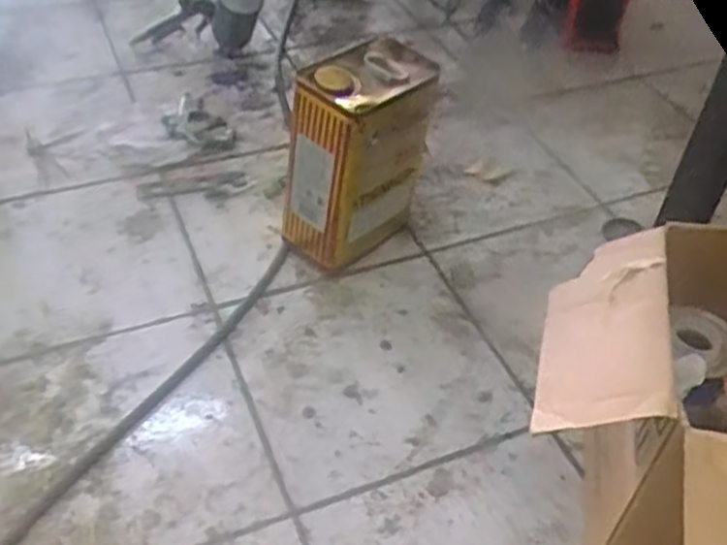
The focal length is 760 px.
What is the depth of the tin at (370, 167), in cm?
97.0
